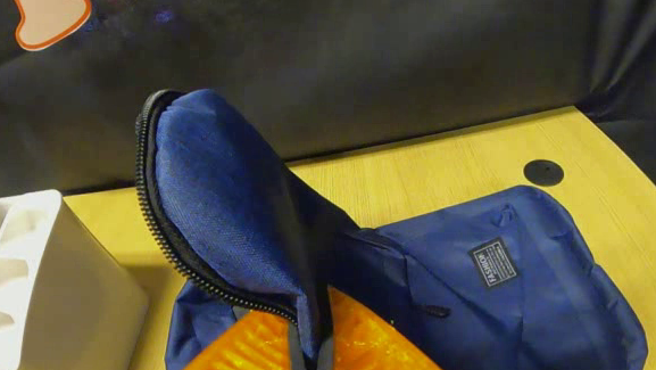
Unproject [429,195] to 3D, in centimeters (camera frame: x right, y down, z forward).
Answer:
(12.9, 1.7, 45.3)

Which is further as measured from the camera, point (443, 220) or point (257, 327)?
point (443, 220)

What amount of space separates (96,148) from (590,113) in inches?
33.05

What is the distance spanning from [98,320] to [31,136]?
0.41m

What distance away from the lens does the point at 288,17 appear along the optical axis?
369 millimetres

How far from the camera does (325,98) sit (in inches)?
18.13

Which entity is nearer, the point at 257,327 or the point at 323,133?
the point at 257,327

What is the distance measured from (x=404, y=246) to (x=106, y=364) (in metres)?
0.35

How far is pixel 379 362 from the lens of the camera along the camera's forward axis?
9.5 cm

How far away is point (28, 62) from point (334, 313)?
543 millimetres

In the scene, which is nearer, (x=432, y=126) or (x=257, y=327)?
(x=257, y=327)

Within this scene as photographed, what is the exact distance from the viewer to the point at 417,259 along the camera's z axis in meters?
0.33

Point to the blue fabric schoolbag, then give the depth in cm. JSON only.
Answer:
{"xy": [522, 292], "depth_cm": 27.7}

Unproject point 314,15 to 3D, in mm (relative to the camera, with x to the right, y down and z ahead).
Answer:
(-14, -215, 369)

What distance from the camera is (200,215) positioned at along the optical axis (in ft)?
0.36

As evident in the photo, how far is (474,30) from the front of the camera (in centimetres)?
38.8

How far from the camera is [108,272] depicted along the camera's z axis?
34.9 centimetres

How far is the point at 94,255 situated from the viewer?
13.11 inches
